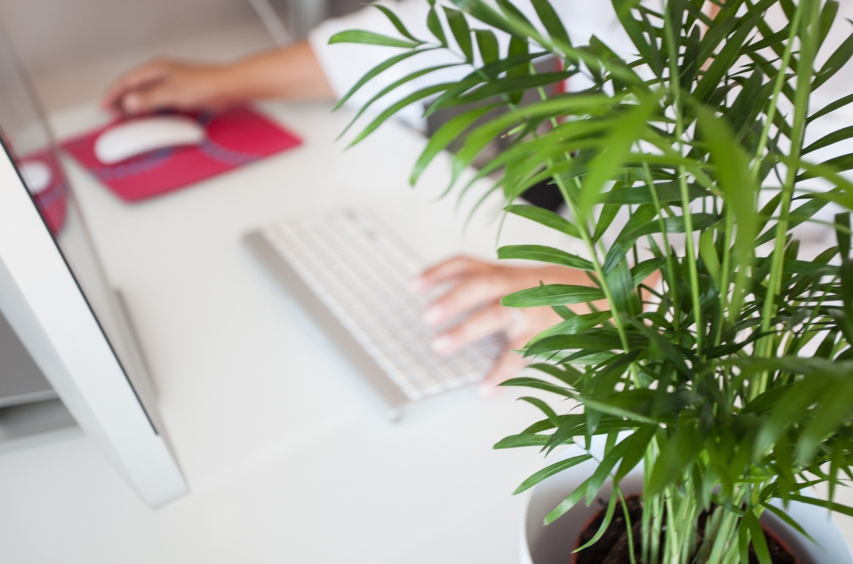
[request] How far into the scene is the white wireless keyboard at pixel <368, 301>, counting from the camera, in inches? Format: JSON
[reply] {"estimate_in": 37.2}
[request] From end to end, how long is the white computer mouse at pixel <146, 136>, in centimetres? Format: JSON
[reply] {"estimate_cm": 11.1}
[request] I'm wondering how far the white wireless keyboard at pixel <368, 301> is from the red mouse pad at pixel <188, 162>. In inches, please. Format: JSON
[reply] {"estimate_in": 11.9}
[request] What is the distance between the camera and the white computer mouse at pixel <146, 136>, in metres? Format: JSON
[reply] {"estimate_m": 1.132}
